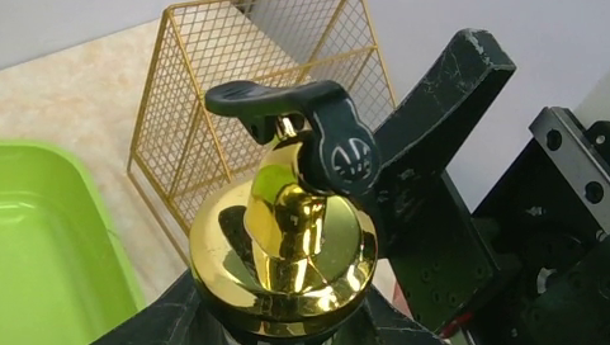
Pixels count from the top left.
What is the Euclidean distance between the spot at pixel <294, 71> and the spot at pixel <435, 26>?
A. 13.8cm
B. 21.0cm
B
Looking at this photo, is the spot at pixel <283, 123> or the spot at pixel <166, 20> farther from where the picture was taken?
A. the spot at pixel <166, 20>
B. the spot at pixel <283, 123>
A
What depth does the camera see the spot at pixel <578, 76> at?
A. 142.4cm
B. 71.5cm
B
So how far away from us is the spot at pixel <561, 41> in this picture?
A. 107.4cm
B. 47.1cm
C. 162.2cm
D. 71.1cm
D
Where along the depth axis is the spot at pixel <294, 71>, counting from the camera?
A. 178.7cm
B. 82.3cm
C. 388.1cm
B
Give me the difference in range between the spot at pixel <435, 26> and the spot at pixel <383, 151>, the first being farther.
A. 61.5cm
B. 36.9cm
A
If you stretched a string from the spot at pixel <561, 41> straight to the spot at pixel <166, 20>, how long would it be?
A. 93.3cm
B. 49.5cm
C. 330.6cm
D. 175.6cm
B
